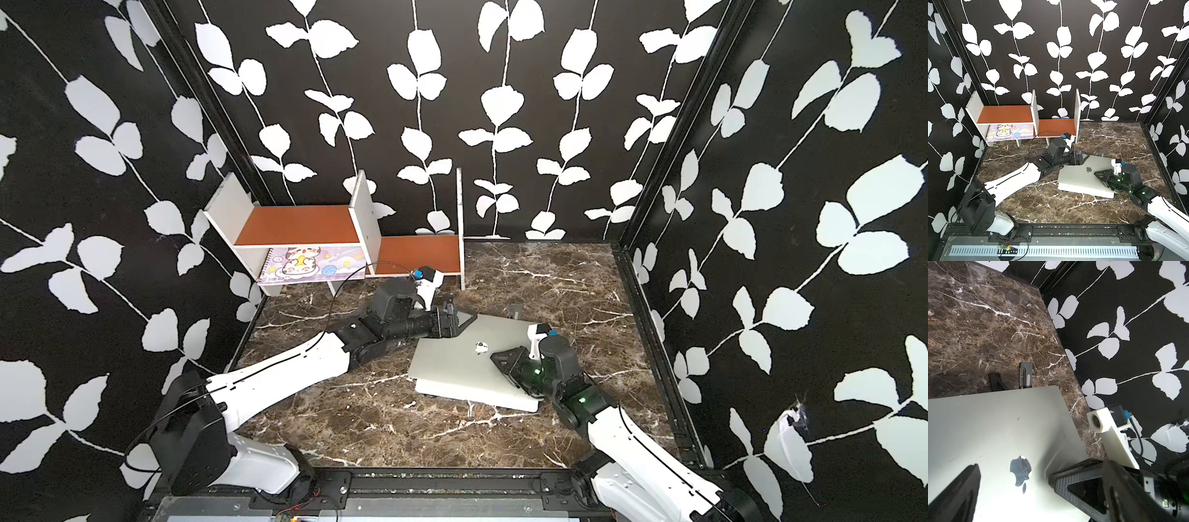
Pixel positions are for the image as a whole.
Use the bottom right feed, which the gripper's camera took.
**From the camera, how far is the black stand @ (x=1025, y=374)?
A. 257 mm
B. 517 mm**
A

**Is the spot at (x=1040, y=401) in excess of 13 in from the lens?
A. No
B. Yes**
A

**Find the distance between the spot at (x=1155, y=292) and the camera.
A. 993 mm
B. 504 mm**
B

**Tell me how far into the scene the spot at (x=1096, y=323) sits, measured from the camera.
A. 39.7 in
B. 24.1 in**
B

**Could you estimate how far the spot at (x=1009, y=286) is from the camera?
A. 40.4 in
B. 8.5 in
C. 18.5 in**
C

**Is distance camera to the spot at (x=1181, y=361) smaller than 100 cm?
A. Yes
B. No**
A

